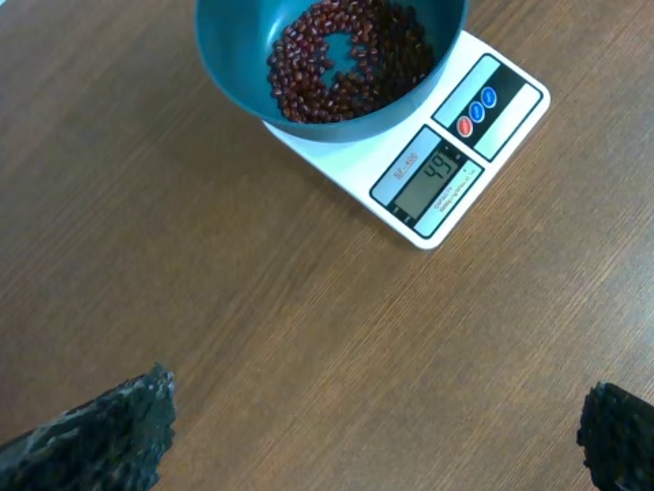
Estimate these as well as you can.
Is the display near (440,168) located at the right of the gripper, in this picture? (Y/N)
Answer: Y
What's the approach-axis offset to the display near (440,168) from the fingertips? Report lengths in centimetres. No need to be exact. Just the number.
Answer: 24
